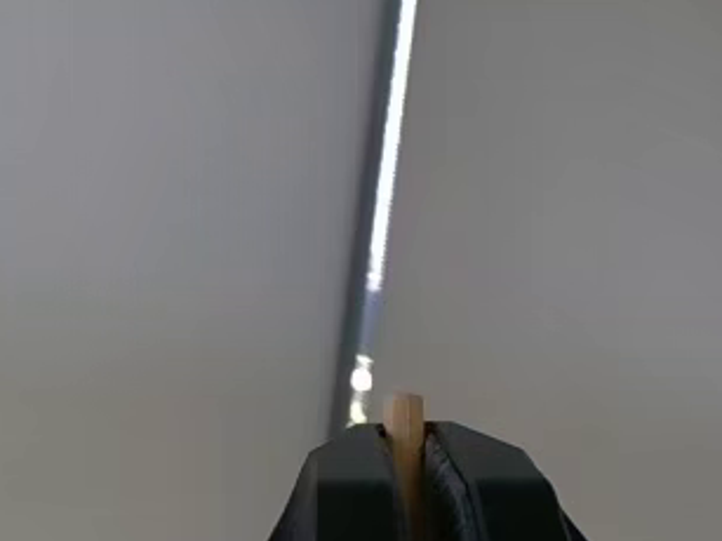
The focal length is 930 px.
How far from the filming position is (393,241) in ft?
2.604

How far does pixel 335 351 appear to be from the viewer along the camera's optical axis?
76.0cm

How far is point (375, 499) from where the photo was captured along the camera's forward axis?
0.244ft

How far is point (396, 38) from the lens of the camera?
0.790m

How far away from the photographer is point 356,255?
0.772 m

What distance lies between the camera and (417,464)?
0.091 m

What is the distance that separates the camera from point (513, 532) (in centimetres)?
7.1

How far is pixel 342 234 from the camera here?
0.769 m

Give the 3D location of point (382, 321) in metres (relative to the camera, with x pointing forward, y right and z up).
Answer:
(0.790, 0.017, -0.044)

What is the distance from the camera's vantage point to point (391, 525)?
71mm

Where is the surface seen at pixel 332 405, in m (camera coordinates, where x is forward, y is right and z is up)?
(0.750, -0.023, -0.110)
